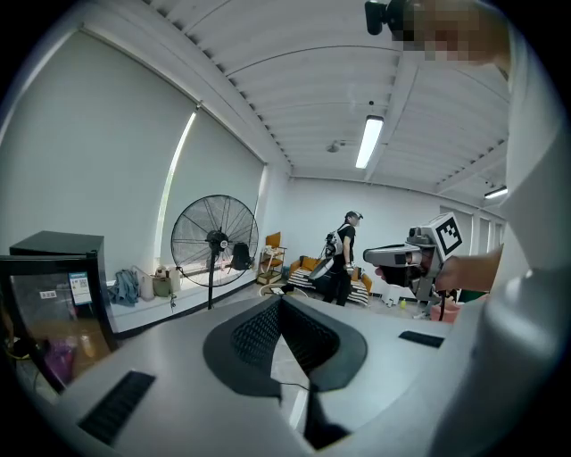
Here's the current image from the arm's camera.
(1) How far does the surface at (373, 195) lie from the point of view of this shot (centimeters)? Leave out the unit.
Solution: 291.3
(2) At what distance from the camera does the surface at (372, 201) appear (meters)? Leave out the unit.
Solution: 2.916
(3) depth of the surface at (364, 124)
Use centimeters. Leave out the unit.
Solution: 144.7
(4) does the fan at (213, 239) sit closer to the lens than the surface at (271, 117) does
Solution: yep
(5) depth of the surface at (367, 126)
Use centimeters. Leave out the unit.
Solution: 114.1
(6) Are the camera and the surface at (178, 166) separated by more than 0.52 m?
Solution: yep
